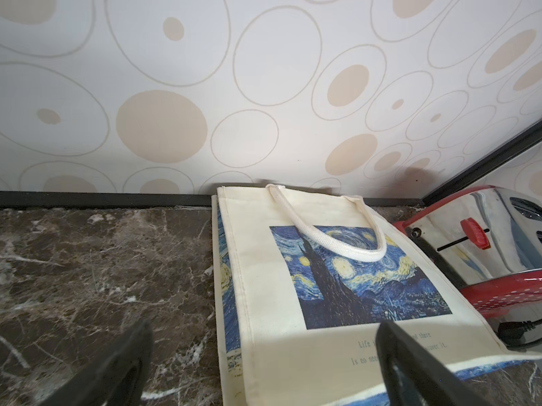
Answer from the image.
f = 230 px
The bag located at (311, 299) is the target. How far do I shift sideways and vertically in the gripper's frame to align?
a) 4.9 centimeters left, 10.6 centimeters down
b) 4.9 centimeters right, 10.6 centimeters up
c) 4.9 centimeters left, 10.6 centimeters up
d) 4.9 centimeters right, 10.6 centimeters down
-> d
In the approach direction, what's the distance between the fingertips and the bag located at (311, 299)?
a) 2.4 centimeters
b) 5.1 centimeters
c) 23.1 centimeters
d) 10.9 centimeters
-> d
